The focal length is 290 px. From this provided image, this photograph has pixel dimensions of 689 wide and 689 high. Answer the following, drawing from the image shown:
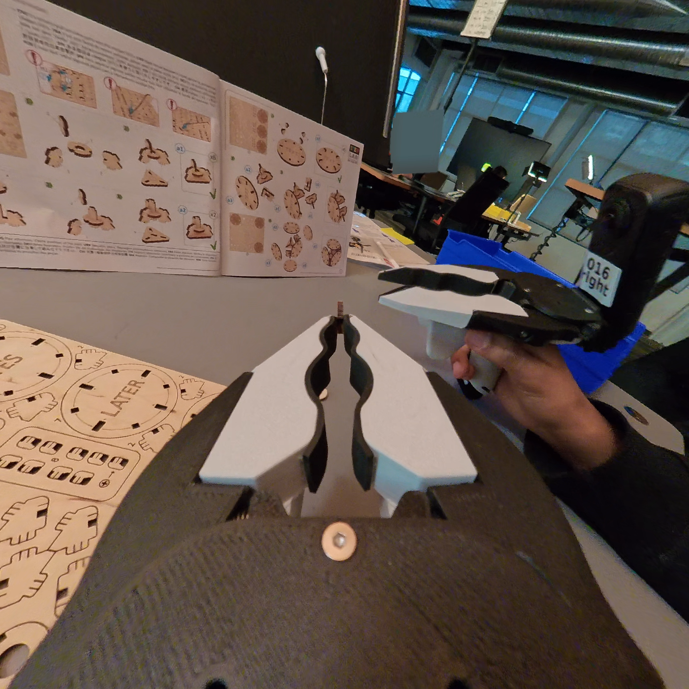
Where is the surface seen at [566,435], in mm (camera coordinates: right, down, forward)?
(178, 73, 231)

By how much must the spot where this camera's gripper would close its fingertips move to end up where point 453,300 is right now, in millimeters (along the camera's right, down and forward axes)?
(77, -17, 54)

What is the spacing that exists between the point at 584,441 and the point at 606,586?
9.4 cm

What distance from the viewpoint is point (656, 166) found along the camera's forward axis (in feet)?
15.559

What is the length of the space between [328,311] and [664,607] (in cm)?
35.2

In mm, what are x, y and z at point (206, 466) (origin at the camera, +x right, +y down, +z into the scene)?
(-31, 28, 66)

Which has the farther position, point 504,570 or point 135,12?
point 135,12

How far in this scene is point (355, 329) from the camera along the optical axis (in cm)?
11.9

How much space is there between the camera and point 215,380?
0.204 metres

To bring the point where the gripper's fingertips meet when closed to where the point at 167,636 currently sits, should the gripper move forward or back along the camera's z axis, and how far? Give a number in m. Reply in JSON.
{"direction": "back", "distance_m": 0.112}

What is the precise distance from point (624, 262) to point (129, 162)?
0.371 meters

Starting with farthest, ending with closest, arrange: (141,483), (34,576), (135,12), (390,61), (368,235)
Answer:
(368,235), (390,61), (135,12), (34,576), (141,483)

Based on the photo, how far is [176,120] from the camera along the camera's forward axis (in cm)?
24.2

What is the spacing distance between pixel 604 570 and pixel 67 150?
494 mm

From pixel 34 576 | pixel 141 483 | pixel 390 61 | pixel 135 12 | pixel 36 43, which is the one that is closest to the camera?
pixel 141 483

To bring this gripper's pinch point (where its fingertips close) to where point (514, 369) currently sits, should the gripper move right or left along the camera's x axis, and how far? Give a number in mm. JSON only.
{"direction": "right", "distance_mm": 131}

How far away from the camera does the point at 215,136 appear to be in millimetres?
261

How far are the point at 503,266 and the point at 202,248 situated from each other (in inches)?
15.07

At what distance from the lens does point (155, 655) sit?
1.52 inches

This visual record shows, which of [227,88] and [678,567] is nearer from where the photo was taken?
[678,567]

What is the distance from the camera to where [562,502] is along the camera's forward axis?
9.60 inches

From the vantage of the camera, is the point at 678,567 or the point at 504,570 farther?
the point at 678,567

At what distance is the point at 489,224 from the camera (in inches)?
157.96

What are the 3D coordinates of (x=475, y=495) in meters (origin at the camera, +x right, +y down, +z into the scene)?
(0.028, 0.032, 0.061)

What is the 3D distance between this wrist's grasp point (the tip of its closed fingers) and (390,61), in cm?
42.4

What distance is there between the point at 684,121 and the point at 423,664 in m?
7.273

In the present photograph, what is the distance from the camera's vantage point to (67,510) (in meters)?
0.123
